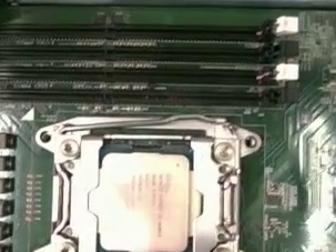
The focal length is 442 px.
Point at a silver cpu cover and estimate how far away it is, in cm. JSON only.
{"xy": [218, 201], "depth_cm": 19.3}
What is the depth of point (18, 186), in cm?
20.3
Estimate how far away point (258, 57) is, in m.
0.20
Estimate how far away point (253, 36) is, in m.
0.20
